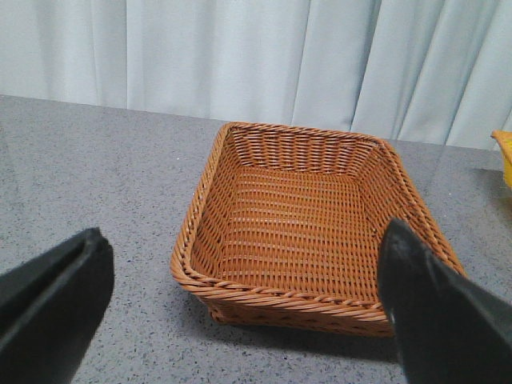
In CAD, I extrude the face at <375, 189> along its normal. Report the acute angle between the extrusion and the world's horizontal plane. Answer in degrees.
Around 26 deg
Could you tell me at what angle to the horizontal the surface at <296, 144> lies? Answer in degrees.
Around 76 deg
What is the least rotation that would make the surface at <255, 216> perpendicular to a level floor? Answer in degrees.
Around 88 deg
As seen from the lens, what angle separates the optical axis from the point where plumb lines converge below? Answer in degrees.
Around 59 deg
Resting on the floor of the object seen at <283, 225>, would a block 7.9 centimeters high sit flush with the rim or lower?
No
